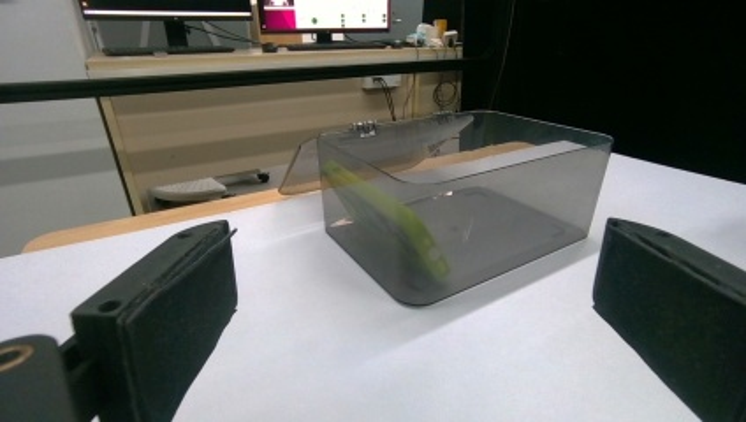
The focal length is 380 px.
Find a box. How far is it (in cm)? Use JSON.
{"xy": [460, 190], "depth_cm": 24.9}
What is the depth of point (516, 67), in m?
1.473
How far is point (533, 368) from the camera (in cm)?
22.9
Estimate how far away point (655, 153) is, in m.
1.250
